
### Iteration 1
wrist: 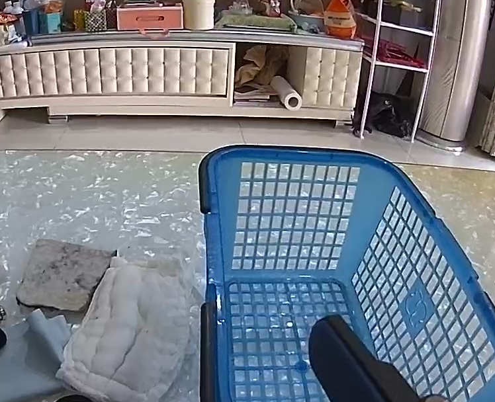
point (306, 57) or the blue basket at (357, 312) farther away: Point (306, 57)
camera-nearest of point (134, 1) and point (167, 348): Point (167, 348)
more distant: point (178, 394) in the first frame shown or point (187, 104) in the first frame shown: Point (187, 104) in the first frame shown

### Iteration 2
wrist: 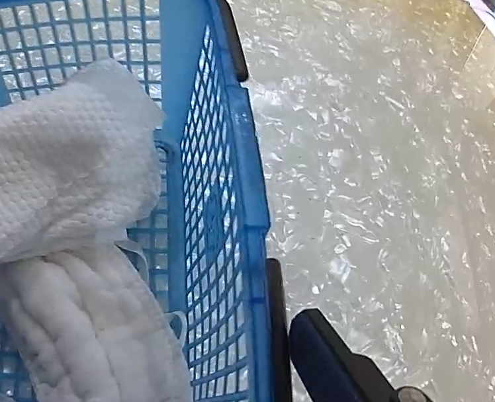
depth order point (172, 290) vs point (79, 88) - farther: Point (172, 290)
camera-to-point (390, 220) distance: 310 mm
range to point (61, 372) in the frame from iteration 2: 188 mm
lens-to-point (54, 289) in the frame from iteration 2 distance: 207 mm
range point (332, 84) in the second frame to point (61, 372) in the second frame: 328 mm
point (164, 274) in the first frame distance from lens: 390 mm
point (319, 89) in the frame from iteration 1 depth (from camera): 1746 mm
